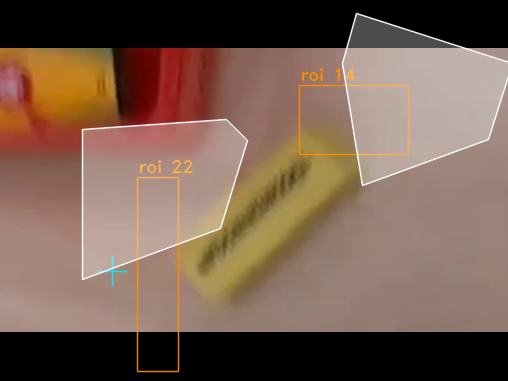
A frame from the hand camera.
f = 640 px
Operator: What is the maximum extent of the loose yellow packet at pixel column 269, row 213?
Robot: I'd put the loose yellow packet at pixel column 269, row 213 at 61 mm.
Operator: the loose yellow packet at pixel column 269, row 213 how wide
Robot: Roughly 24 mm.
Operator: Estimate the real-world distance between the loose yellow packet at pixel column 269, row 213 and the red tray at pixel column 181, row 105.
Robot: About 39 mm, straight-line.
